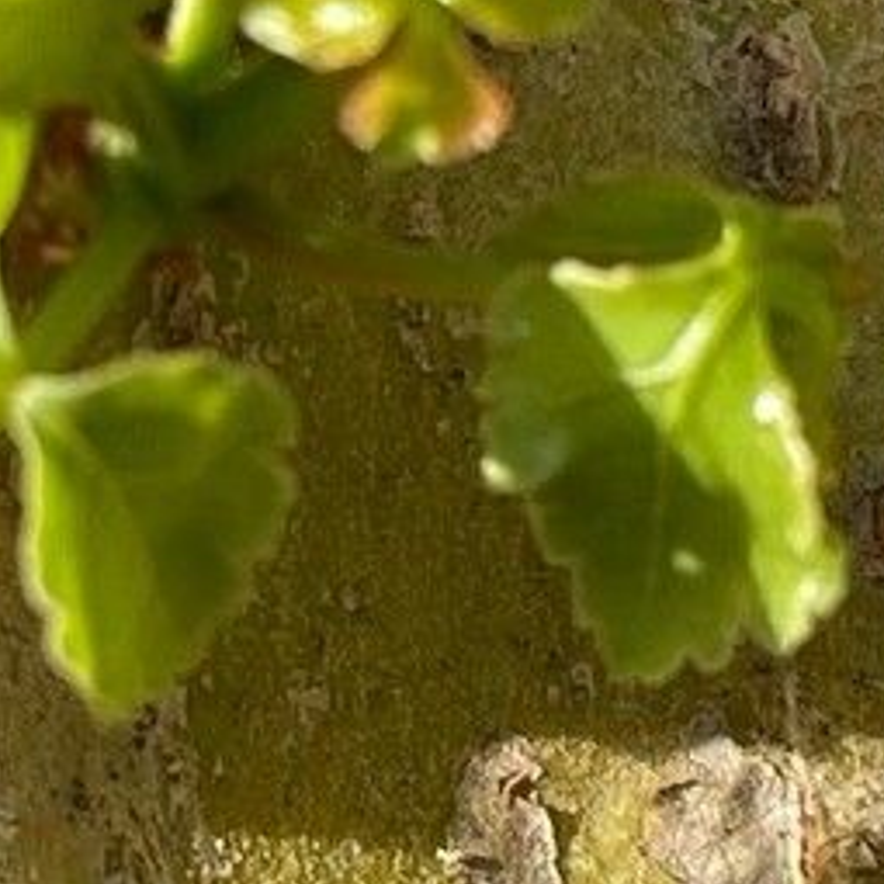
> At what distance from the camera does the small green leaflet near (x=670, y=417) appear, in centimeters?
About 13.2 centimeters from the camera.
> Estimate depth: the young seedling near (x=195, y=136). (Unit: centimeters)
Maybe 13.4 centimeters.
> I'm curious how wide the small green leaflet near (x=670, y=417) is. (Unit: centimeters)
Around 1.0 centimeters across.
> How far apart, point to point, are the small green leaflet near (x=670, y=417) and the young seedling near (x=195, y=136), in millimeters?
roughly 16 millimeters
